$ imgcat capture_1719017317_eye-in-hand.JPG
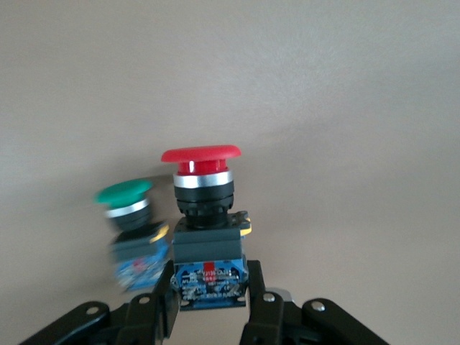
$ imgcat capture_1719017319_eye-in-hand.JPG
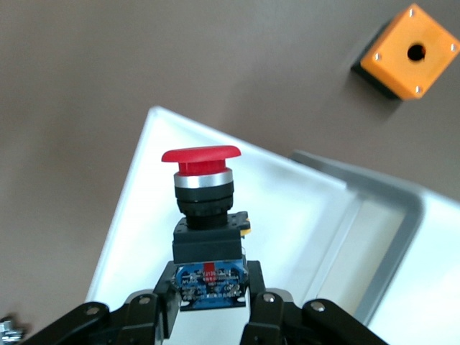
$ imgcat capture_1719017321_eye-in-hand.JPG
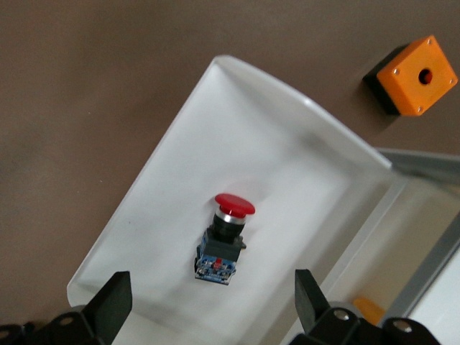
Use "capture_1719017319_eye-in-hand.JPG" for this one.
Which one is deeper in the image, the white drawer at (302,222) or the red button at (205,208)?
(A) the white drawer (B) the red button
A
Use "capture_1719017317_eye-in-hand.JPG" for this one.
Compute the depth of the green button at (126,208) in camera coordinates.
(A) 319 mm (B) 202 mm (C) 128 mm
B
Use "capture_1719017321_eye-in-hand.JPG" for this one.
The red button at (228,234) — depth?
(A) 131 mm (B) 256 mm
B
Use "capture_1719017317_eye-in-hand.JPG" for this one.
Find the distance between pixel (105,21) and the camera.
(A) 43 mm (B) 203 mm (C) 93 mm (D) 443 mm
B
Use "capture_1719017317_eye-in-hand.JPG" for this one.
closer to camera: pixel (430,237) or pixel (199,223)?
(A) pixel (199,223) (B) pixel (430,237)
A
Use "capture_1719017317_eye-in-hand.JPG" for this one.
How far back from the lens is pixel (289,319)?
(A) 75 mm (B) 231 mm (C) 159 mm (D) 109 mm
D
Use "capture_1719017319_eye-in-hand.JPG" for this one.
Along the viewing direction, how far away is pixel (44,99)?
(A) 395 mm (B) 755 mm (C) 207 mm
A
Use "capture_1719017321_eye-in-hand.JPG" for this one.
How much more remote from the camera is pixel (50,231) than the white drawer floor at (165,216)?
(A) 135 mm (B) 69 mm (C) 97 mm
A
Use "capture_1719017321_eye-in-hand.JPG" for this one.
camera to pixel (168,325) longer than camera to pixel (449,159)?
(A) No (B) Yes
B
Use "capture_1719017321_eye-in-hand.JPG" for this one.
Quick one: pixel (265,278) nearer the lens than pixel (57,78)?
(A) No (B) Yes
B
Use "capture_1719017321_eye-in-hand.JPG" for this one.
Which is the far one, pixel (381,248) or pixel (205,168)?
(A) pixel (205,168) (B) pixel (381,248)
A
